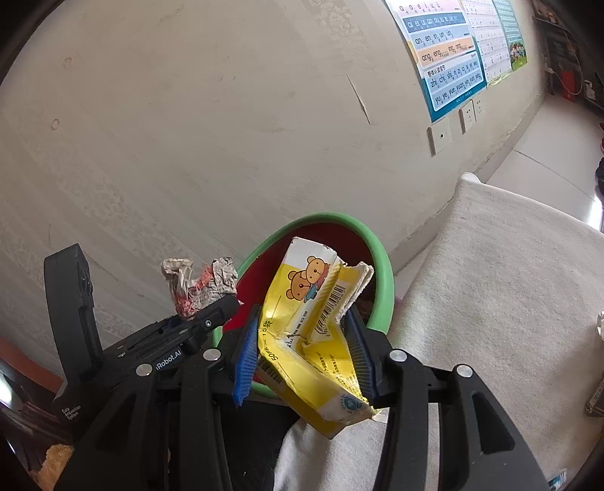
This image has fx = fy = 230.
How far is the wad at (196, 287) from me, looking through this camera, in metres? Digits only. 0.180
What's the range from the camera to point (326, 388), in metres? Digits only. 0.093
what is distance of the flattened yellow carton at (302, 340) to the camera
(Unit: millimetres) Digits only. 123
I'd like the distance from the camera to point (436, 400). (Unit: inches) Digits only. 2.4
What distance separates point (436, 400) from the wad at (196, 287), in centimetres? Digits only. 18.3
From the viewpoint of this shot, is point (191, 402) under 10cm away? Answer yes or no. yes
